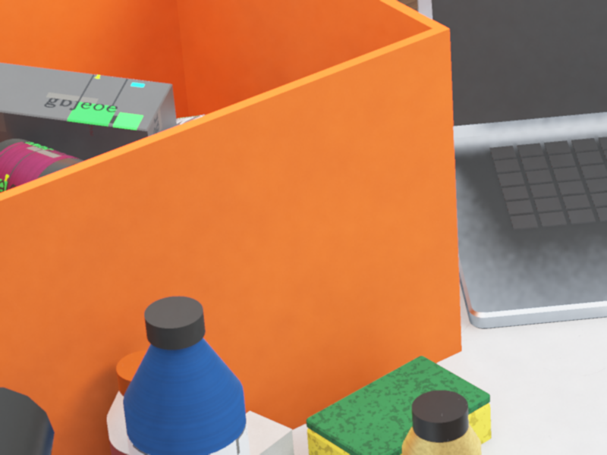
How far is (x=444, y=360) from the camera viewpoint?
4.705 feet

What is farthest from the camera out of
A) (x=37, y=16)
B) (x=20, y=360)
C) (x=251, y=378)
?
(x=37, y=16)

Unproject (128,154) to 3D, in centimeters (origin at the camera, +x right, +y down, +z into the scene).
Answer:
(-9.2, -3.8, 123.1)

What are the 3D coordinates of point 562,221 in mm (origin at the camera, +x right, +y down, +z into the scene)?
(170, -4, 1540)

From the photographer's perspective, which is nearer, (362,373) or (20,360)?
(20,360)

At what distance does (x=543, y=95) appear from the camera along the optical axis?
1642 mm

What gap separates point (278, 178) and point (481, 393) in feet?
0.57

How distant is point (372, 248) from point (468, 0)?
31.4cm

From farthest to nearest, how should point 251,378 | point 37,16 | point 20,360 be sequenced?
point 37,16 → point 251,378 → point 20,360

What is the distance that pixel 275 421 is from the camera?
4.498 ft

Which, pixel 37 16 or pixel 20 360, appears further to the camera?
pixel 37 16

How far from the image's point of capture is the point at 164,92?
4.523 ft

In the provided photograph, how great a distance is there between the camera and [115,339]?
1.27m

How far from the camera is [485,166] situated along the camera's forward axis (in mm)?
1612

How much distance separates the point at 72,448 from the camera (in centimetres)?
128.8

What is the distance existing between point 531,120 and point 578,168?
6.5 cm

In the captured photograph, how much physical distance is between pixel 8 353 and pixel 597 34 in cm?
56.9

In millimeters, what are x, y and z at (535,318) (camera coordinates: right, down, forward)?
(144, 57, 1457)

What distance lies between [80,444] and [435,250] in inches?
9.82

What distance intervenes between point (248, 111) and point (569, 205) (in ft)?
1.18

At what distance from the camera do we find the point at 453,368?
4.680ft

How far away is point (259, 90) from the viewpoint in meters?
1.53
